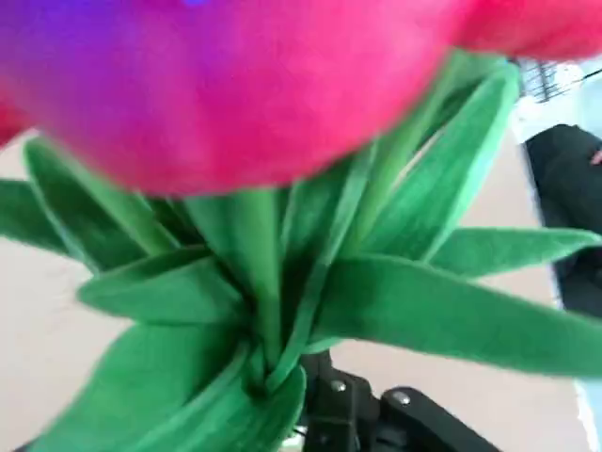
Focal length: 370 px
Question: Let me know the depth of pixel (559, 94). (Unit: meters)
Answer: 1.50 m

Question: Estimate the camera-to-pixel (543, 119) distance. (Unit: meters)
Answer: 1.49 m

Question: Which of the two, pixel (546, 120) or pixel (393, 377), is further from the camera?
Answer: pixel (546, 120)

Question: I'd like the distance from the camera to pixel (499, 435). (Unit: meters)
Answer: 0.65 m

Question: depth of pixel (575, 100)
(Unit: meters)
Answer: 1.52 m

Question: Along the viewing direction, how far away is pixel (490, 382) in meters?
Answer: 0.64 m

